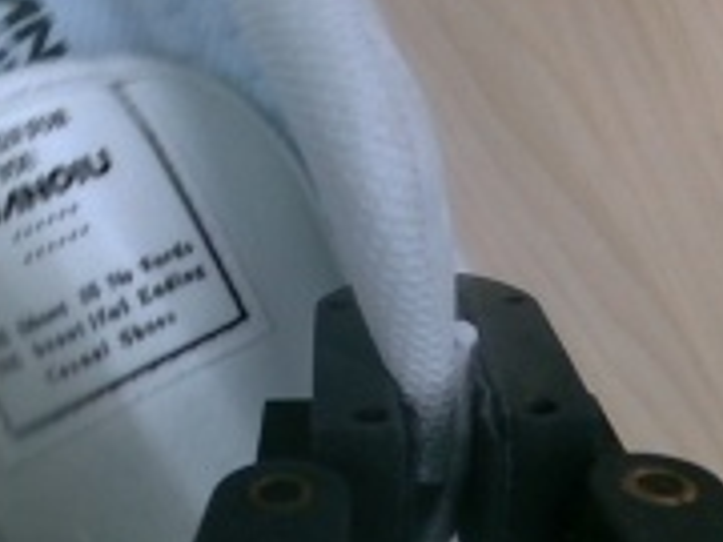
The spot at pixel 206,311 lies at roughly 0.158 m from the camera.
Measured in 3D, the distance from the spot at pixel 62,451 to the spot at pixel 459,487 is 0.086 m.
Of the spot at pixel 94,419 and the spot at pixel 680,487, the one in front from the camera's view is the spot at pixel 680,487.
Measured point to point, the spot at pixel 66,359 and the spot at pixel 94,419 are 0.012 m apart.
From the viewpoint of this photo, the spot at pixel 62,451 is 0.151 m away.
